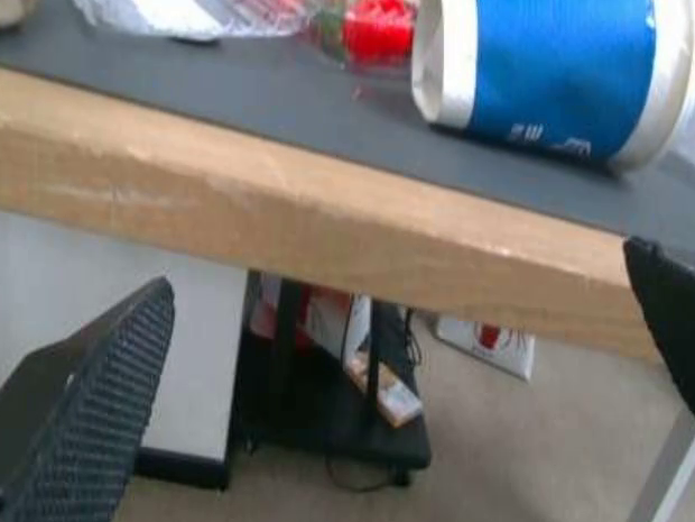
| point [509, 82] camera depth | 8.7 in |
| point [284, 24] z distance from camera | 9.5 in |
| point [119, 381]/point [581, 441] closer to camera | Point [119, 381] |
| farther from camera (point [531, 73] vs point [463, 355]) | Point [463, 355] |
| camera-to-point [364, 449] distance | 42.6 in |
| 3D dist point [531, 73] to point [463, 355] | 54.7 in |
